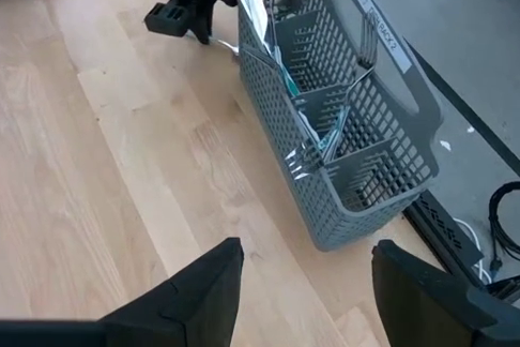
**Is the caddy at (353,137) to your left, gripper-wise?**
nope

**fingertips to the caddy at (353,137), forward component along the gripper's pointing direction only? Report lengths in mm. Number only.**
297

